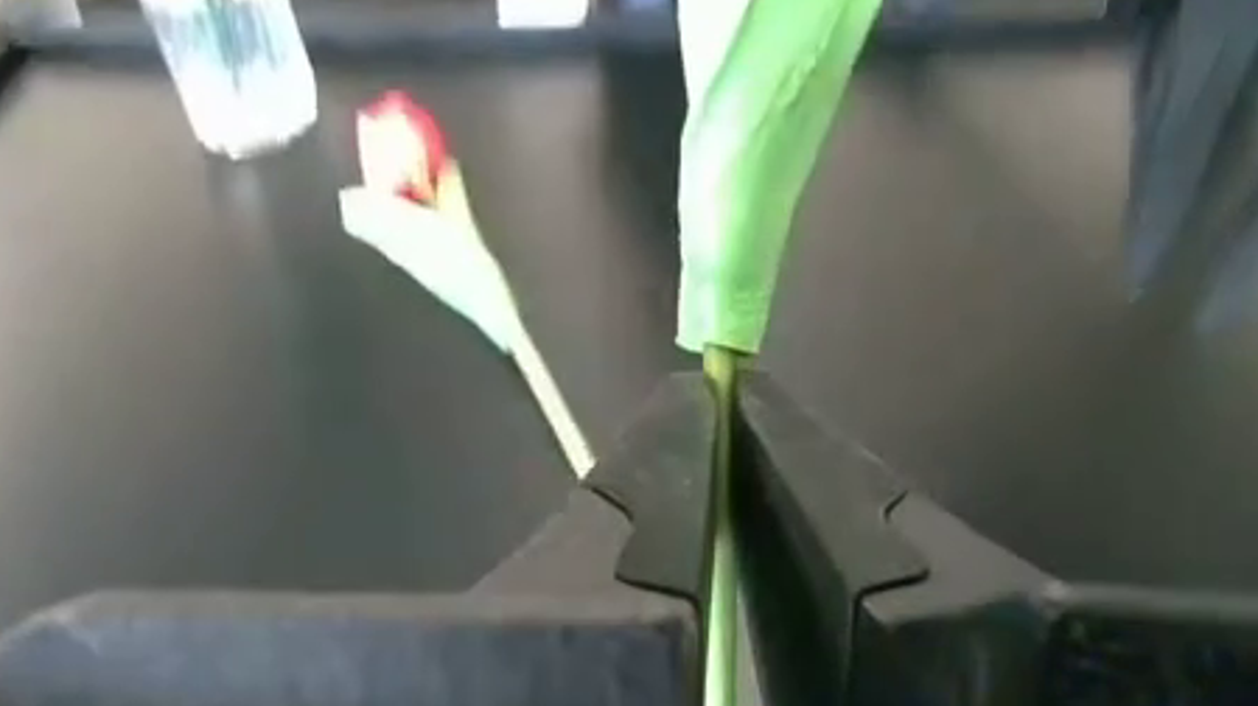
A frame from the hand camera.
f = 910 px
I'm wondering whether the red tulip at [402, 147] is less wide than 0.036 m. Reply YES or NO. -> NO
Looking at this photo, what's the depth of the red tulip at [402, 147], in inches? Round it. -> 16 in or so.
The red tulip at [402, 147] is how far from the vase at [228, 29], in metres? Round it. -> It comes to 0.10 m.
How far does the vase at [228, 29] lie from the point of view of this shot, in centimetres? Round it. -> About 41 cm.
